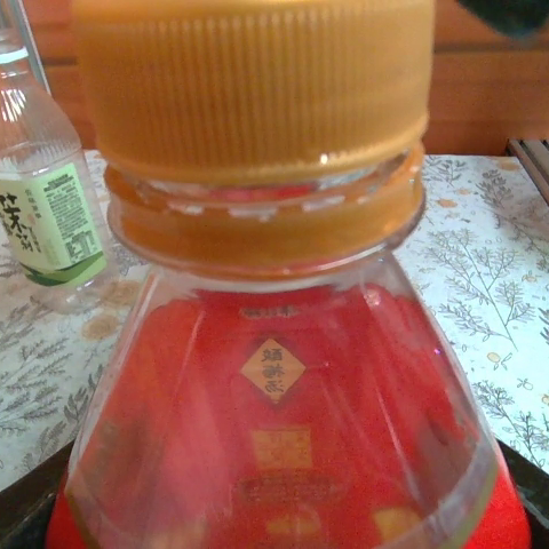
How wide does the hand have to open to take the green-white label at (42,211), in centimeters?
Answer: 6.0 cm.
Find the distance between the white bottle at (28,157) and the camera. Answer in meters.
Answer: 0.289 m.
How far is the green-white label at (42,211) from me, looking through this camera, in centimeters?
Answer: 30.2 cm.
